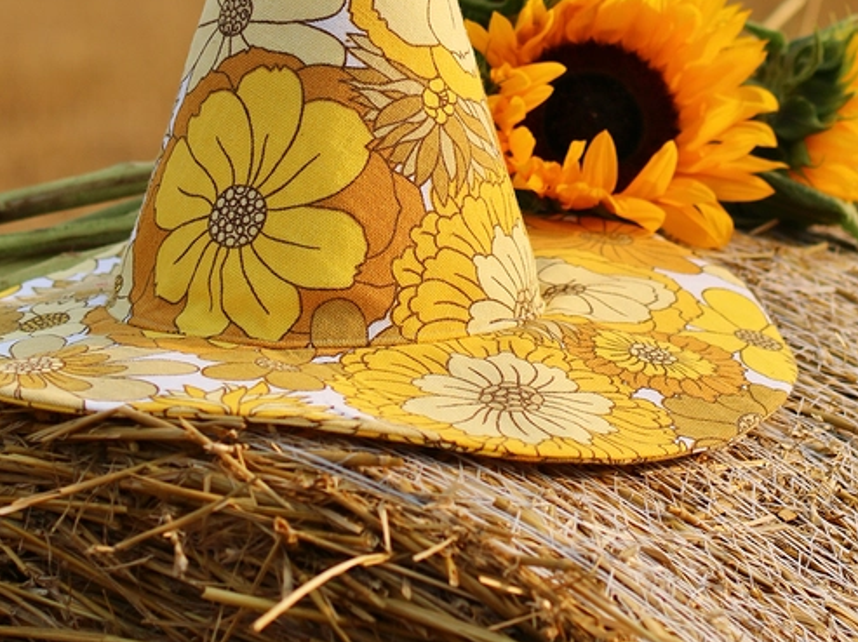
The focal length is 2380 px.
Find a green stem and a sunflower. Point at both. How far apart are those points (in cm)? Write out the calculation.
Green stem: pixel (6, 206), depth ≈ 120.2 cm
Sunflower: pixel (634, 101), depth ≈ 108.1 cm
Gap in the image plane ≈ 30.9 cm
Depth gap = 120.2 − 108.1 = 12.1 cm
Distance = √(gap in the image plane² + depth gap²) = √(30.9² + 12.1²) = 33.2 cm
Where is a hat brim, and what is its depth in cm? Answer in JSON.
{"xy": [432, 387], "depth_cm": 84.2}
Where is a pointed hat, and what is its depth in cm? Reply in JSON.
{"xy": [357, 204], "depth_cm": 86.9}
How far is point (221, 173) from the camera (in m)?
0.881
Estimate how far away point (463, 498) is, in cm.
79.9
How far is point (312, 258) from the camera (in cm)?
86.6
